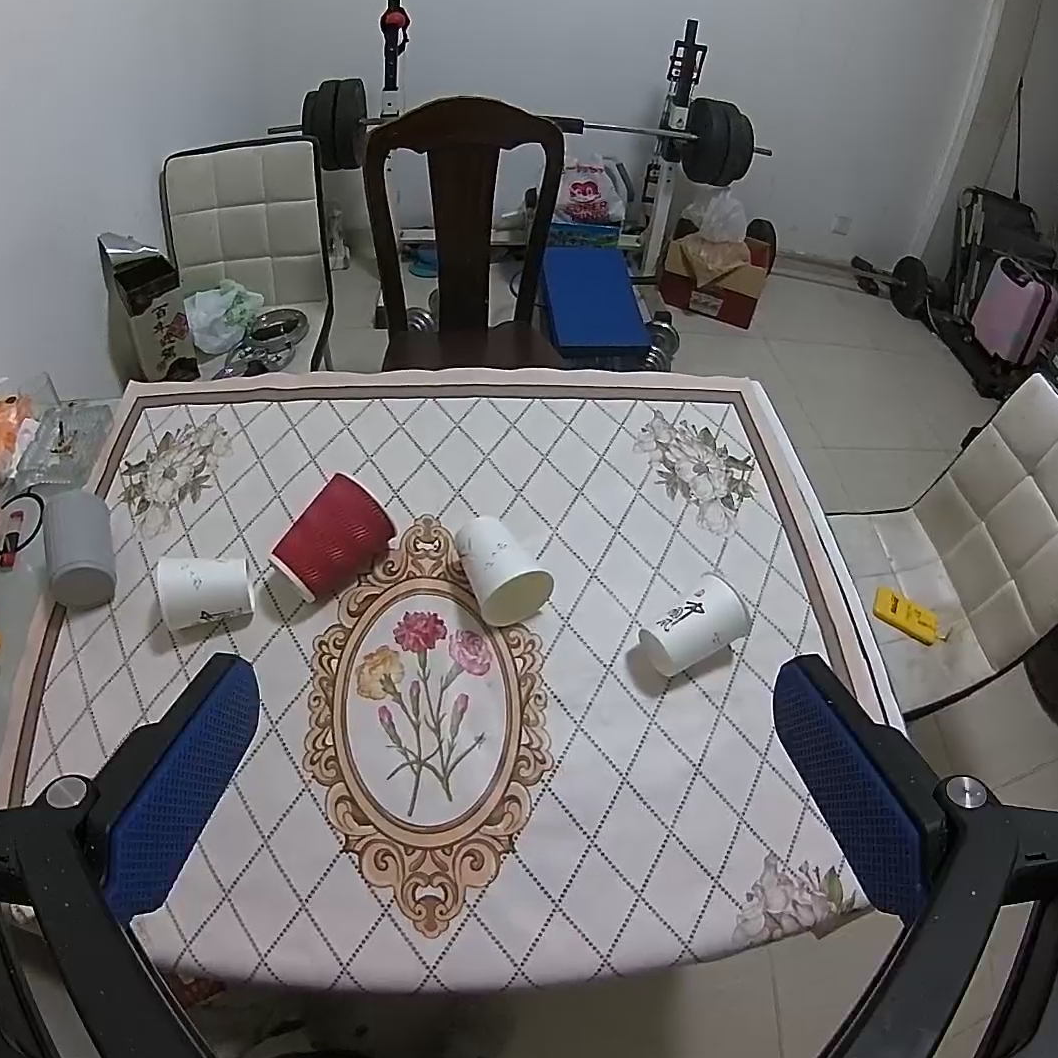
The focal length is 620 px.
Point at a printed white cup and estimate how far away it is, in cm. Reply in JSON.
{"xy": [196, 590], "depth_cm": 51.3}
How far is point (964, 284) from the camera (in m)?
2.319
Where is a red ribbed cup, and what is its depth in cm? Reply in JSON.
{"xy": [346, 527], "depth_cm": 56.4}
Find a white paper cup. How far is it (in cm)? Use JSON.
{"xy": [712, 617], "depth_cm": 52.9}
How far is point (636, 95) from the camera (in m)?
1.981
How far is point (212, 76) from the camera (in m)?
1.322
